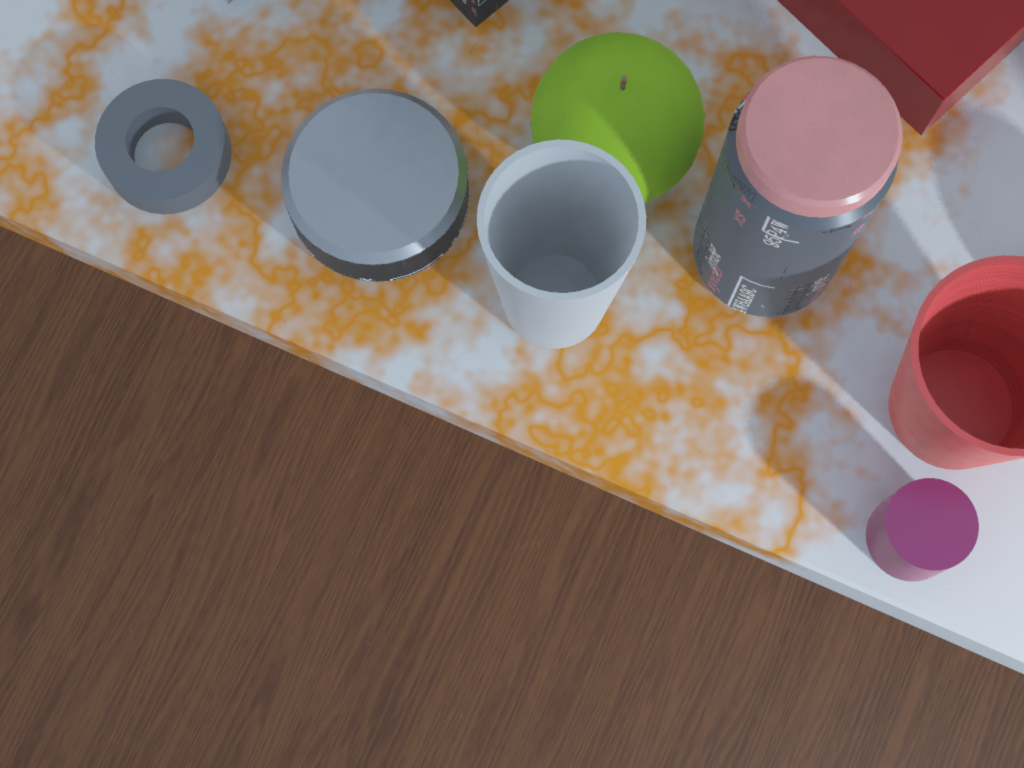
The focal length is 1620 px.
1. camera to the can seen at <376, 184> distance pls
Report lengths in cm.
Roughly 73.3 cm from the viewpoint.
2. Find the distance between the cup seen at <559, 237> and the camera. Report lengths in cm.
About 73.9 cm.
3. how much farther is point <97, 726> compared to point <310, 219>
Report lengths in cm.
62.3 cm.
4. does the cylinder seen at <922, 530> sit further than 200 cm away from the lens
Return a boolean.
False
